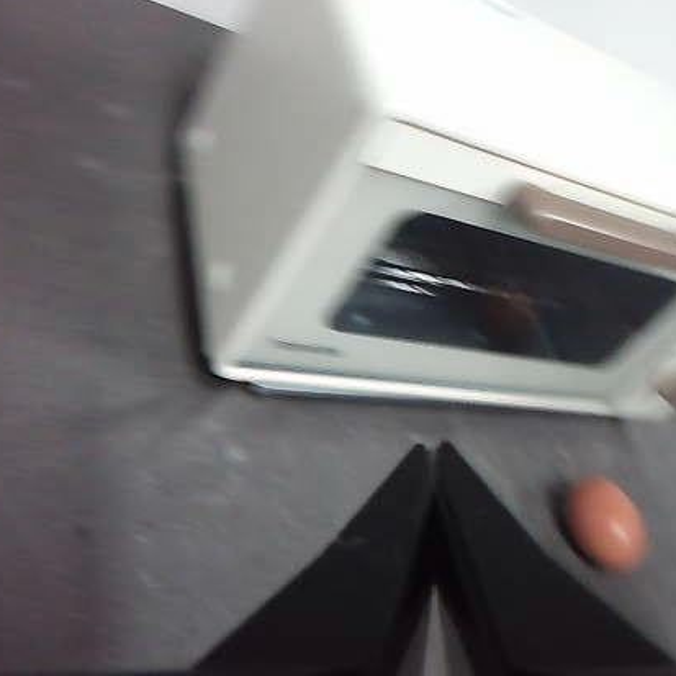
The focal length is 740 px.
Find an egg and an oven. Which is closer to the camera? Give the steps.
Egg: pixel (604, 524), depth ≈ 46.6 cm
Oven: pixel (455, 218), depth ≈ 35.2 cm
Depths: 35.2 < 46.6
Closer to the camera: oven
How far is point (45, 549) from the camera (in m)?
0.31
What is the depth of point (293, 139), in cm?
34.6
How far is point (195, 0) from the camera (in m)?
0.71
